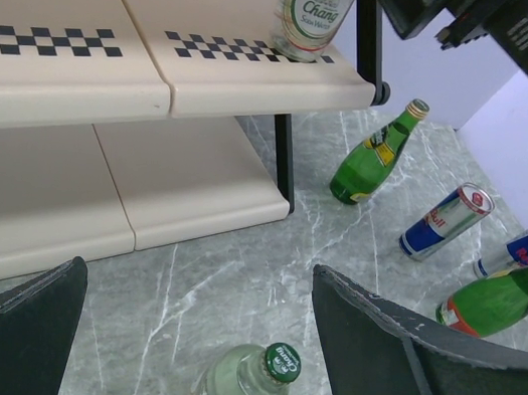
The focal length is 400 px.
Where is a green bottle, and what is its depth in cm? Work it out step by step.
Position in the image: (372, 159)
Opposite edges: (336, 197), (428, 105)
Span in the image = √((428 − 336)² + (197 − 105)²) = 130 px
Actual span ≈ 18.8 cm
Distance = focal length × actual span ÷ span in the image = 400 × 18.8 ÷ 130 = 57.8 cm
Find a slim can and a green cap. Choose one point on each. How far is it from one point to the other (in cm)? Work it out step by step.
Slim can: at (469, 204), depth ≈ 52.5 cm
Green cap: at (281, 357), depth ≈ 26.6 cm
Offset across the image ≈ 32.1 cm
Depth offset = 52.5 − 26.6 = 25.9 cm
Total distance = √(offset across the image² + depth offset²) = √(32.1² + 25.9²) = 41.2 cm
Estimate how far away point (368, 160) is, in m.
0.58
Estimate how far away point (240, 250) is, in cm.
52.4
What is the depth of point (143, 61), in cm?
31.0
